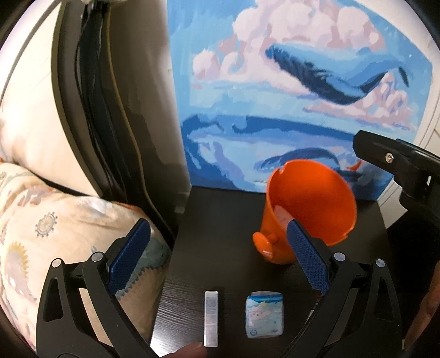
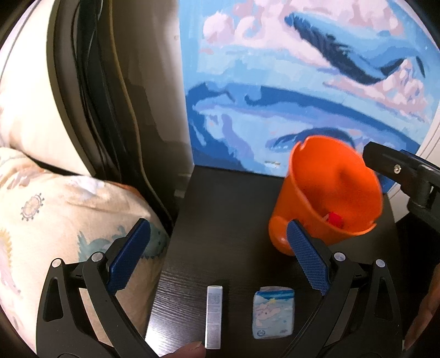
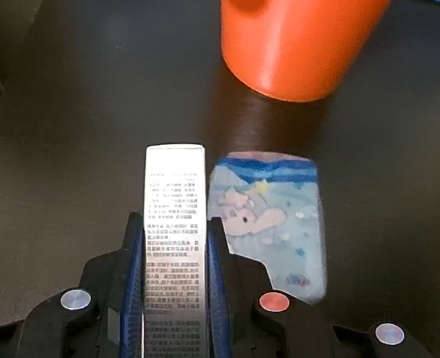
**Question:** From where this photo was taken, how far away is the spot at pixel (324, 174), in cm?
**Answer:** about 22.1cm

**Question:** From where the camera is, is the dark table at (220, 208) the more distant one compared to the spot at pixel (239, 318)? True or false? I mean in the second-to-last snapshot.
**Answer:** true

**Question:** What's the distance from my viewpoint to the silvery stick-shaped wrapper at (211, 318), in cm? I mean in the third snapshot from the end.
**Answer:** about 18.6cm

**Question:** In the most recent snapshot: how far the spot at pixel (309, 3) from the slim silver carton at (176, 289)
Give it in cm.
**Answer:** about 13.9cm

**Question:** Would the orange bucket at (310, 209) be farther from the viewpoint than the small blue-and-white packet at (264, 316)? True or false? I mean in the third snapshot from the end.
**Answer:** true

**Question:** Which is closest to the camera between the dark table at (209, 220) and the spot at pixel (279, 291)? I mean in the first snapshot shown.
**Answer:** the spot at pixel (279, 291)

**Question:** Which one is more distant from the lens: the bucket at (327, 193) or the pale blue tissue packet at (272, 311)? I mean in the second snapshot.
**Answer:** the bucket

